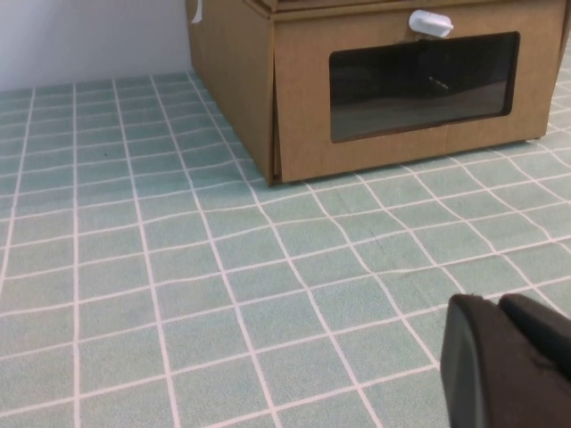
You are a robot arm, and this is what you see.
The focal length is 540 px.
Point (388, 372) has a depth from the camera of 29.5 cm.
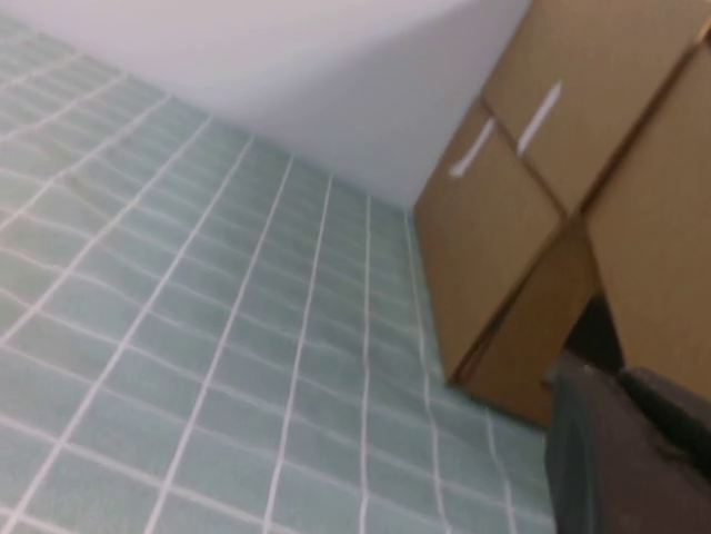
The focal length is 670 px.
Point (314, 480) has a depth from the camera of 34.4 cm.
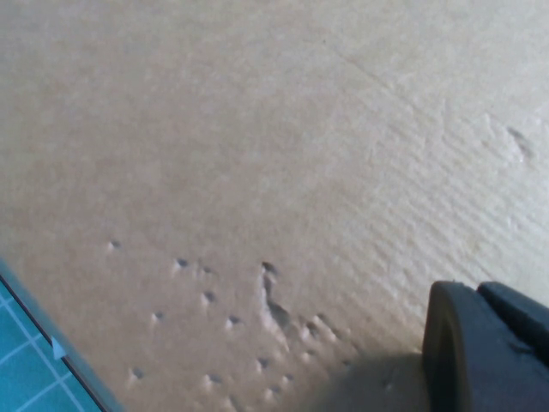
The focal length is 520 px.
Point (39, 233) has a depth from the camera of 12.2 cm.
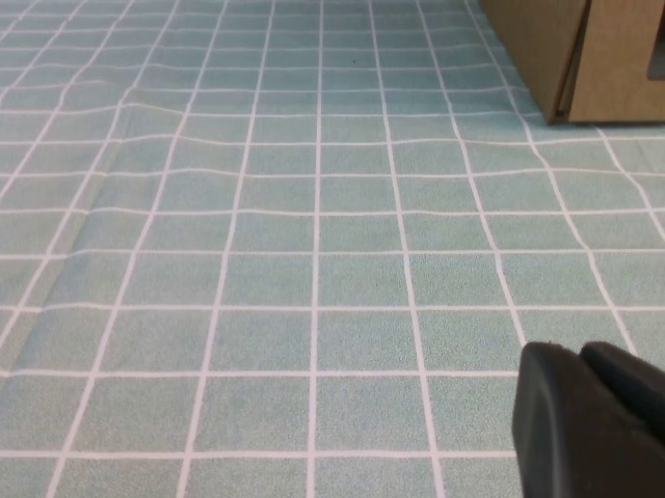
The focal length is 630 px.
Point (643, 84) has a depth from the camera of 41.2 cm.
